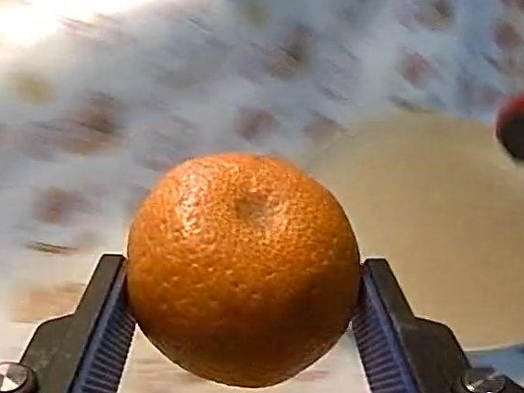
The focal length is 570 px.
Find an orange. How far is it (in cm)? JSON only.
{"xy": [243, 259], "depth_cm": 10.3}
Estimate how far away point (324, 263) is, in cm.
10.8
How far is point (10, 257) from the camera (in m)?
0.296
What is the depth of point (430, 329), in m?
0.092
